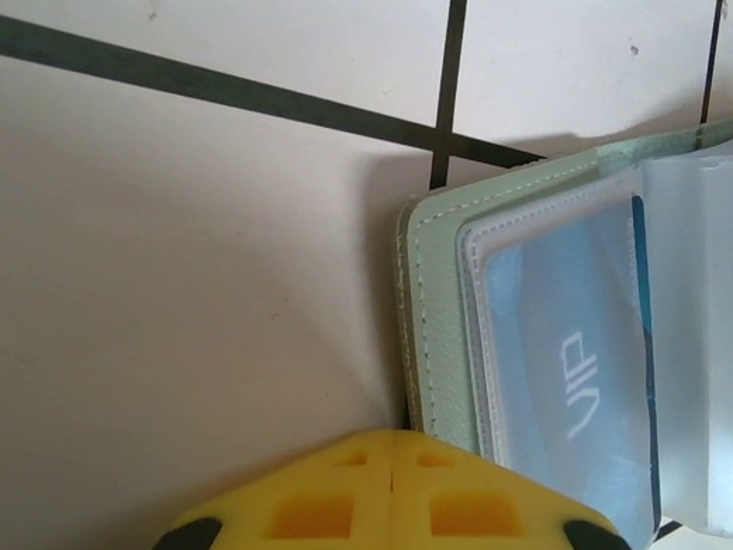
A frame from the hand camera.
Given the spot at column 265, row 128 and the spot at column 390, row 422, the farther one from the lens is the spot at column 390, row 422.
Measured in 3D, the distance from the spot at column 442, row 469 to the spot at column 435, row 523 is 0.7cm.
From the viewpoint of this photo, the spot at column 435, row 523 is 7.3cm away.
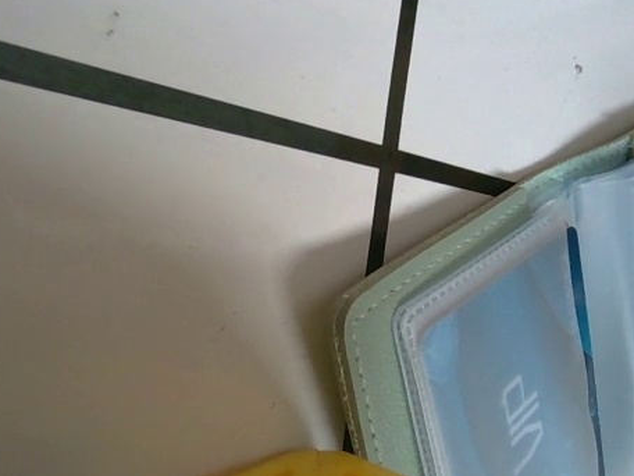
Given the spot at column 124, row 337 and the spot at column 462, row 279, the farther one from the lens is the spot at column 462, row 279.
Measured in 3D, the distance from the spot at column 405, row 427 to the spot at column 82, row 245 is 5.8cm.
From the viewpoint of this photo, the spot at column 405, row 427 is 8.9cm away.
